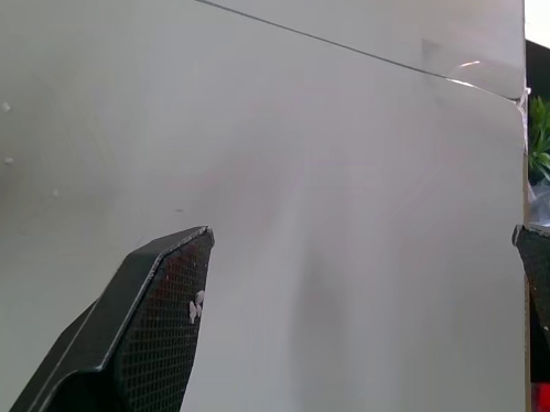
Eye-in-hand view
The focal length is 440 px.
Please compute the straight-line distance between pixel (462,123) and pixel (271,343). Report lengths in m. ~0.176 meters.
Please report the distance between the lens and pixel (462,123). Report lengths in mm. ~254 millimeters.
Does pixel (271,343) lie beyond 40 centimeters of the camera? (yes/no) No.
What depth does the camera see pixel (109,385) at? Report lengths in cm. ~5.8 centimeters.
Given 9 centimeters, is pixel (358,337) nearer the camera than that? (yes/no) No.
